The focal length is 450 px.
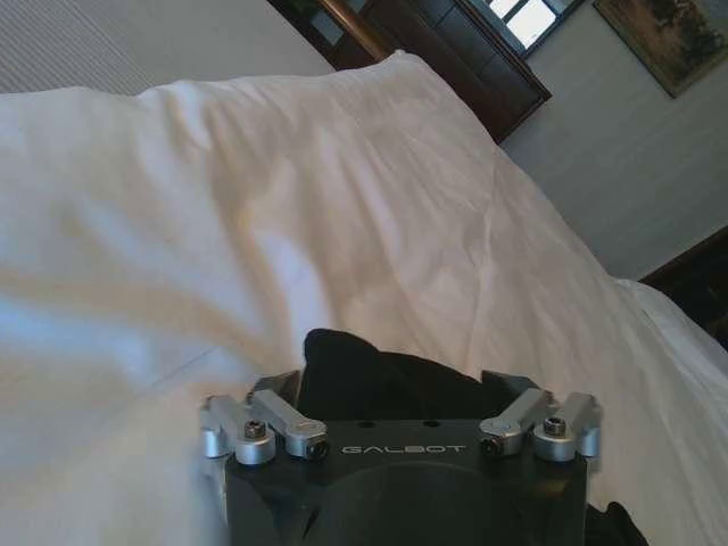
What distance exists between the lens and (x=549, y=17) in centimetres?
280.8

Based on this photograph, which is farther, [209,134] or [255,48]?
[255,48]

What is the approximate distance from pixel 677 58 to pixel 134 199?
3.53m

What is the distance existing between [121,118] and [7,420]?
0.519 ft

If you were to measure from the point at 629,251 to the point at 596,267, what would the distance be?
2556mm

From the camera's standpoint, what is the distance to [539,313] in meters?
0.53

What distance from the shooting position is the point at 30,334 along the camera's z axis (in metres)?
0.14

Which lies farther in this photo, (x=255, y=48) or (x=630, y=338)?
(x=255, y=48)

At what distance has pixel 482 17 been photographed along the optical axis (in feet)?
8.24

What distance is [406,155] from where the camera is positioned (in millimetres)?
563

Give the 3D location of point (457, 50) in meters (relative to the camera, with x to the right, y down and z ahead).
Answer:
(0.531, -1.339, 2.604)

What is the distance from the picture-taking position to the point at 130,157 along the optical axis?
0.689ft

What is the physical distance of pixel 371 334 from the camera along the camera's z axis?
0.25 m

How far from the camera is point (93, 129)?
20.8 cm

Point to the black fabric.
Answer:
(364,369)

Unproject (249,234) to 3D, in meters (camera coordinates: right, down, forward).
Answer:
(-0.063, -0.024, 0.243)

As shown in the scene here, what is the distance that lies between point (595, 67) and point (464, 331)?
323.0cm

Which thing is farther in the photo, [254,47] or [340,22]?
[340,22]
